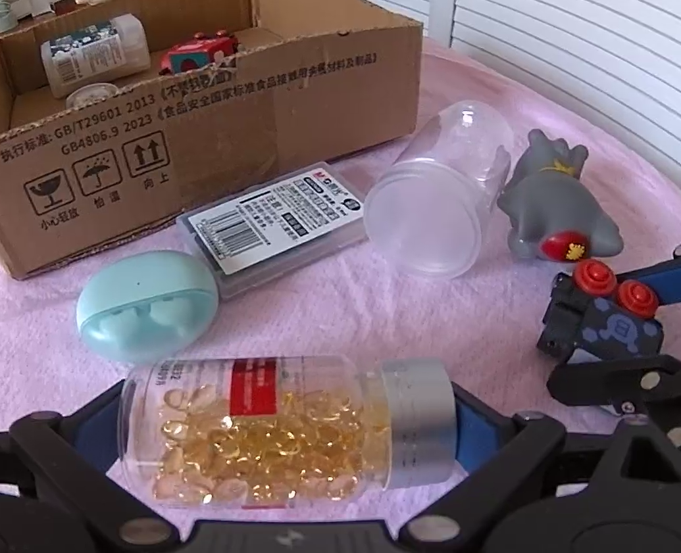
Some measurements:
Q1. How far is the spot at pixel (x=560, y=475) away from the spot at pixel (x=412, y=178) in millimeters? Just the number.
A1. 134

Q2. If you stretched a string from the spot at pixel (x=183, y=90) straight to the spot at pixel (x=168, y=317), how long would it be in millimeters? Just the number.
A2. 99

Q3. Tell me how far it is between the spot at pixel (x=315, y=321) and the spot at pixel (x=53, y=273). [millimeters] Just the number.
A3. 132

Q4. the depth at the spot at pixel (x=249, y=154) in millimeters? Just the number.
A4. 239

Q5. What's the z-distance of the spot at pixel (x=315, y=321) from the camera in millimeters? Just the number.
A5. 199

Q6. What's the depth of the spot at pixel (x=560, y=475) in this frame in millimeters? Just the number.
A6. 83

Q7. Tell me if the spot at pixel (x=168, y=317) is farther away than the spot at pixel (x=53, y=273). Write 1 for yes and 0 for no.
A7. 0

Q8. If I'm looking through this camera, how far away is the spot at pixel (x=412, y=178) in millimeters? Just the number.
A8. 192

